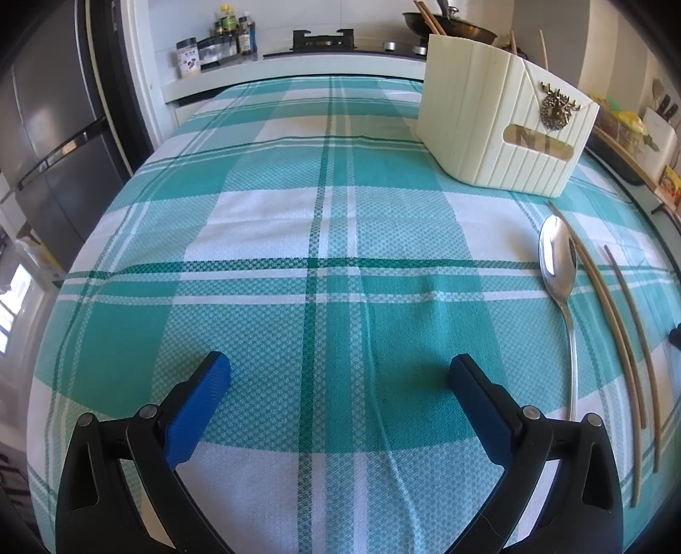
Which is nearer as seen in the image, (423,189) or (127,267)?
(127,267)

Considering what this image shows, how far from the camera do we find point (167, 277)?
13.8 centimetres

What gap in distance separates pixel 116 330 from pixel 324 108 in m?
0.352

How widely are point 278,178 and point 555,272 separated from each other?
218mm

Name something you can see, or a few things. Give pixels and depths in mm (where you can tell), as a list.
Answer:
- brass deer-head ornament (558, 106)
- teal-and-white checked tablecloth (323, 238): 156 mm
- steel spoon (558, 268): 132 mm
- cream ribbed utensil holder (502, 127): 147 mm

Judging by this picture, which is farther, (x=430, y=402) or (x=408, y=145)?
(x=408, y=145)

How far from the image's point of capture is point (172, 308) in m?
0.126

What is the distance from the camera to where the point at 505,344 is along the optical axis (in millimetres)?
115

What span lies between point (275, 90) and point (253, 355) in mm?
485

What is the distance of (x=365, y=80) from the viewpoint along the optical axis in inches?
16.80

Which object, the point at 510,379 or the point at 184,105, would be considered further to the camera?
the point at 184,105

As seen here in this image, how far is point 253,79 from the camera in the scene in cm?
44.2

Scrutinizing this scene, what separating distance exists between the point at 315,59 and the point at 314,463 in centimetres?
64.8

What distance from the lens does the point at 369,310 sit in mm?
128

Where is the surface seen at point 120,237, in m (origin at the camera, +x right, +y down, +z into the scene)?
(-0.182, -0.037, 0.161)

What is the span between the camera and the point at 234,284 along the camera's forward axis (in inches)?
5.37

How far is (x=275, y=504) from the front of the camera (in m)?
0.074

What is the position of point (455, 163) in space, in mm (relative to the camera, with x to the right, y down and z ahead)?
(100, -102, 193)
